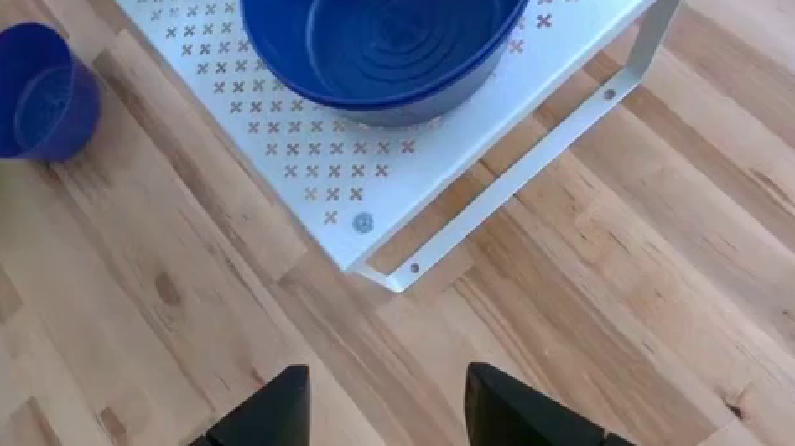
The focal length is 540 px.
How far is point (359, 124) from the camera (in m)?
0.256
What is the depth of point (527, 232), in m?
0.361
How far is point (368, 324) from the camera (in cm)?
38.6
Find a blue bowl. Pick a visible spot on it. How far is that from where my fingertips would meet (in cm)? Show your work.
Where the fingertips would meet: pixel (395, 386), depth ≈ 10.9 cm
Blue bowl: pixel (386, 54), depth ≈ 25.0 cm
Forward = object depth − fingertip depth = 25.0 − 10.9 = 14.1 cm
Right of the fingertips ≈ 1.0 cm
Down from the fingertips ≈ -12.9 cm
Distance = √(forward² + right² + down²) = √(14.1² + 1.0² + (-12.9)²) = 19.1 cm
